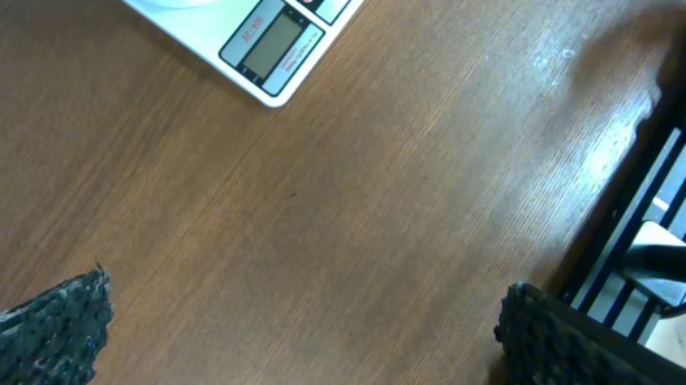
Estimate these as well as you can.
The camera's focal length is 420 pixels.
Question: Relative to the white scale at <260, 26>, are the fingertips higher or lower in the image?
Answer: In the image, the fingertips appear lower than the white scale at <260, 26>.

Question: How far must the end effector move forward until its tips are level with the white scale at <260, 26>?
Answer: Around 265 mm to go.

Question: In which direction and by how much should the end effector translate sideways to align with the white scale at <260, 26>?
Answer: 39 mm to the left or so.

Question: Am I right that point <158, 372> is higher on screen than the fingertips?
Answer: No.

